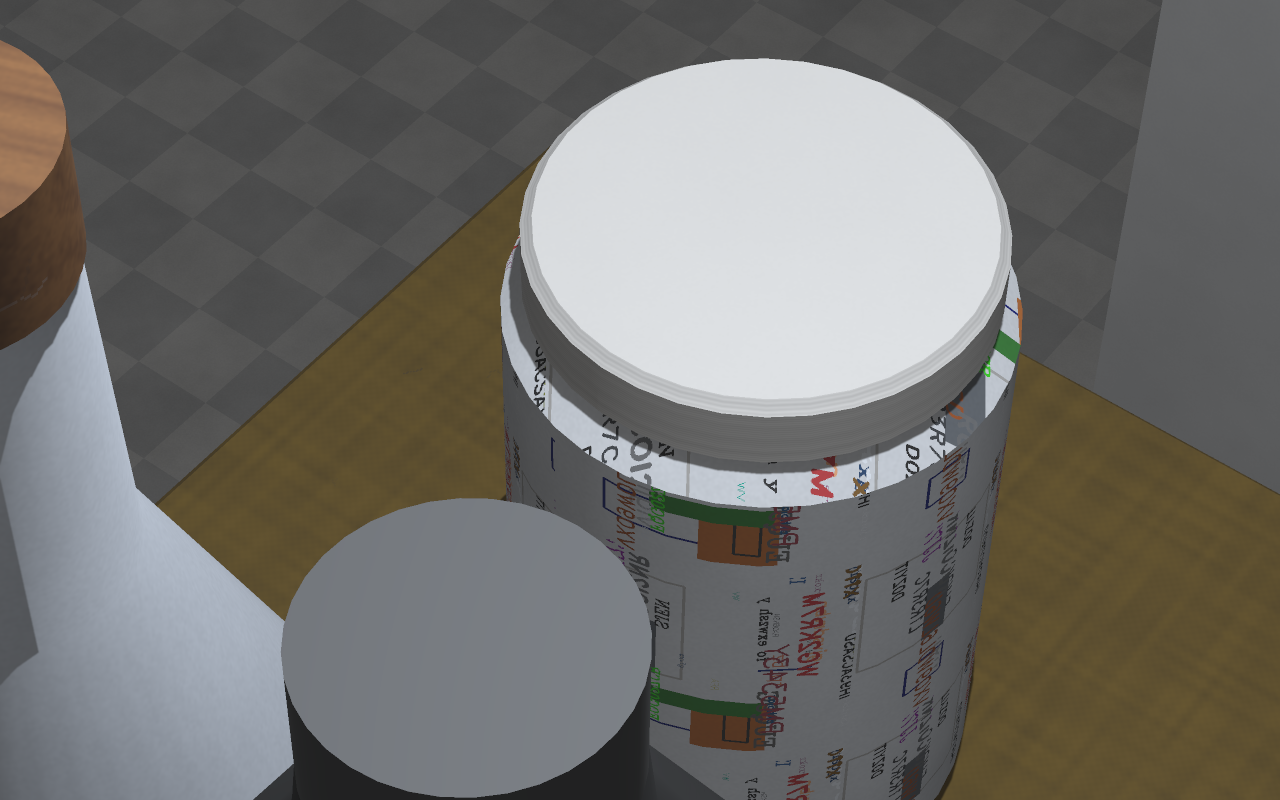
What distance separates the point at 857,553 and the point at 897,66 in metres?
1.25

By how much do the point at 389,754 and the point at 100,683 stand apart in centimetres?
11.0

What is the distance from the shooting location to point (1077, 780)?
0.63 m

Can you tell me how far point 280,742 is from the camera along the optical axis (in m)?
0.39

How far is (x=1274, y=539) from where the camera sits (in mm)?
672

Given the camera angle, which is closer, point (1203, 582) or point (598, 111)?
point (598, 111)

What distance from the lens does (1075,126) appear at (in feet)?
5.72

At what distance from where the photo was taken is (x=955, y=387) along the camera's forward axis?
528mm

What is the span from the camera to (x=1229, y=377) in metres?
1.17

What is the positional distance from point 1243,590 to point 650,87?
184 millimetres

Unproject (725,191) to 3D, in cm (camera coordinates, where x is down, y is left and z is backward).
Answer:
(-3.4, -1.4, -54.1)

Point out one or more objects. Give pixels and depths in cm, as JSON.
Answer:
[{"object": "jar", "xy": [774, 410], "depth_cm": 51.3}]

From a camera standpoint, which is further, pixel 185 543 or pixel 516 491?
pixel 516 491

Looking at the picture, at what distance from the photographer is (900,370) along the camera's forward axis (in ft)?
1.70

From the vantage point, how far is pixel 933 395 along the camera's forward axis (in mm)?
524

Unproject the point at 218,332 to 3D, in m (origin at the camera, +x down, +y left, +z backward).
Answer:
(-0.034, 0.209, -1.641)

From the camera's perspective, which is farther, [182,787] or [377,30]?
[377,30]
